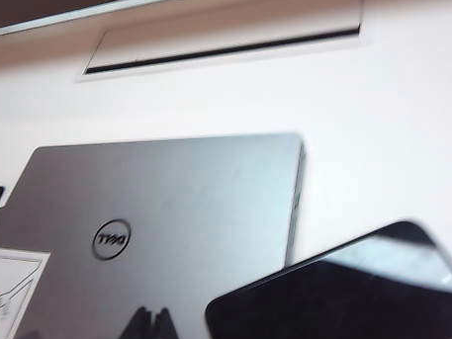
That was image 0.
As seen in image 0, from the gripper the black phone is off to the right.
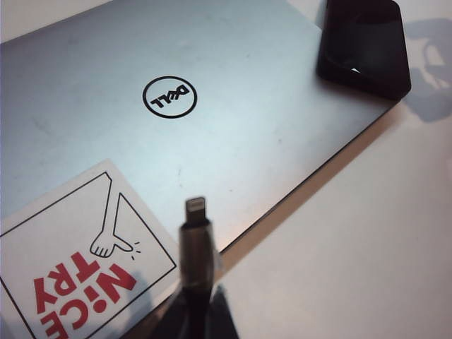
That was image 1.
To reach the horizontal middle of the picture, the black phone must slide left.
